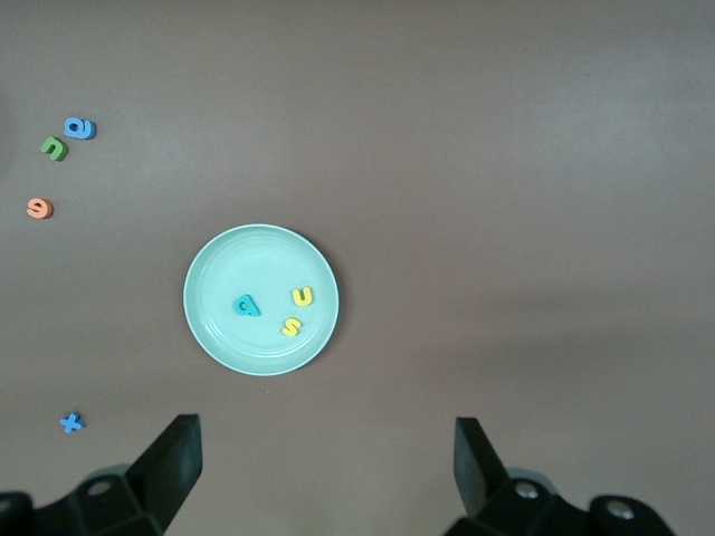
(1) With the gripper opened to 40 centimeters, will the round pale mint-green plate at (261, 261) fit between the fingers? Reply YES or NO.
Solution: YES.
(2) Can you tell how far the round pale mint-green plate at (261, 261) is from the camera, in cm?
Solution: Around 56.3 centimeters.
